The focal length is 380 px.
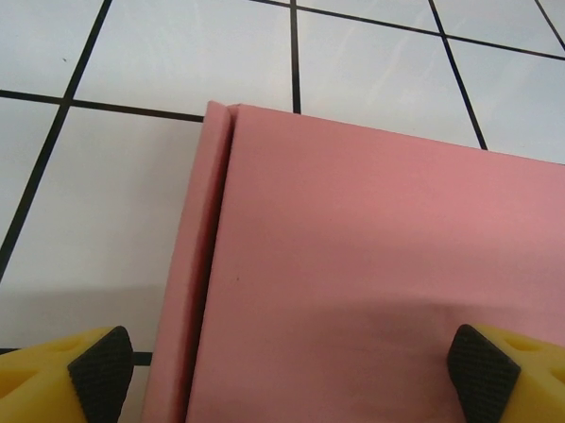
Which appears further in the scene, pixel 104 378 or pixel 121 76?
pixel 121 76

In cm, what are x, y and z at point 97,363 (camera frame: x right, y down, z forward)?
(-4.0, 3.3, 8.1)

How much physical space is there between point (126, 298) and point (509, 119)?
0.206 metres

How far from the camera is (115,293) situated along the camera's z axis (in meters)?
0.119

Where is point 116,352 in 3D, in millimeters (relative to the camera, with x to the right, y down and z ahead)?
(-39, 34, 89)

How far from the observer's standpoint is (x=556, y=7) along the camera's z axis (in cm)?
27.5

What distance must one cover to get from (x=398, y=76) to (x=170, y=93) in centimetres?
11.9

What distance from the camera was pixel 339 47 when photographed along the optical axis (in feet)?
0.664

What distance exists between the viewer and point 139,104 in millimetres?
158

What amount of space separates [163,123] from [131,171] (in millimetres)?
27

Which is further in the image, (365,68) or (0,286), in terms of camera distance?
(365,68)

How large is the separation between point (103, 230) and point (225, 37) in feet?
0.386

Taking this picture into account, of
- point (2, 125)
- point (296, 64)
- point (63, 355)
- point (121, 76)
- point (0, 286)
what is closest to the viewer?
point (63, 355)

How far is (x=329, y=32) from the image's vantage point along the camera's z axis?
20.7 cm

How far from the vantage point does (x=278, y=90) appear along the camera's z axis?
0.583 feet

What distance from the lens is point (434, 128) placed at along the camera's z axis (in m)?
0.185

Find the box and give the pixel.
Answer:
[382,264]

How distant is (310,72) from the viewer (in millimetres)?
188
